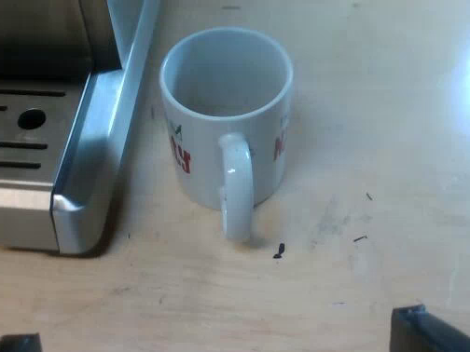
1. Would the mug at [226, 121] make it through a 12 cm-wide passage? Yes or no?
yes
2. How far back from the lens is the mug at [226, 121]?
33.1 cm
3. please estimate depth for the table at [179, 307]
36.8 cm
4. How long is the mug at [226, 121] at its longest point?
13.5 cm
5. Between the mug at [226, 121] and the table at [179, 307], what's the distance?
12.3 cm
